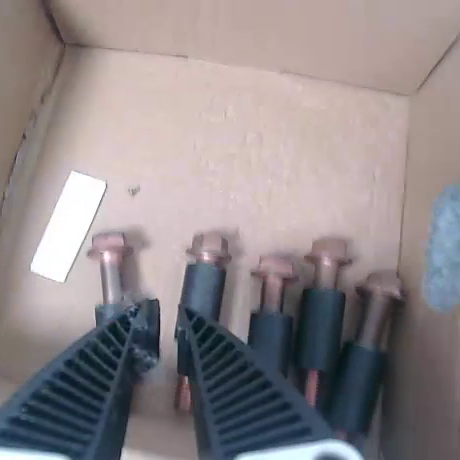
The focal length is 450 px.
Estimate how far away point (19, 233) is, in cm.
20.6
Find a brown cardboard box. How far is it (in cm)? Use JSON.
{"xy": [280, 124], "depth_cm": 21.9}
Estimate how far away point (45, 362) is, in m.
0.194
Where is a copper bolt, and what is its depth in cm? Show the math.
Position in the image: (111, 249)
Edge pixels: (110, 232), (110, 303)
Apparent size = 303 − 232 = 71 px
Physical size ≈ 3.1 cm
Distance from the camera = focal length × physical size ÷ apparent size = 450 × 3.1 ÷ 71 = 19.6 cm
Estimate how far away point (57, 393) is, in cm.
9.4
